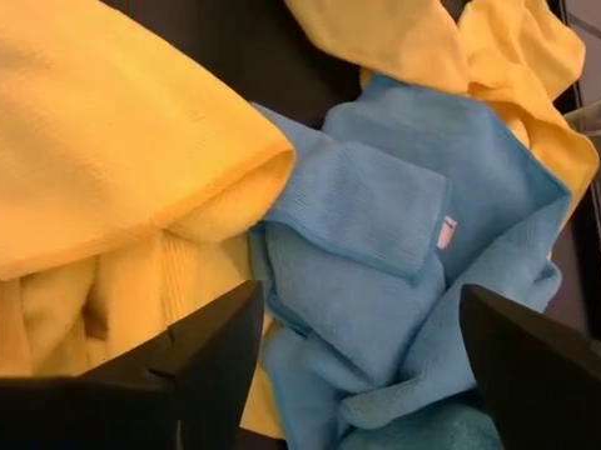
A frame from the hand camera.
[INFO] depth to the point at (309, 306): 22.5 cm
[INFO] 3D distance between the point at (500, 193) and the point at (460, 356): 12.1 cm
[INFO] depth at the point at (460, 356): 21.9 cm
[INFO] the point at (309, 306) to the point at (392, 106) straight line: 16.9 cm
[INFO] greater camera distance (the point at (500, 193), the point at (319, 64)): the point at (319, 64)
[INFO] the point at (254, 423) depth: 25.6 cm
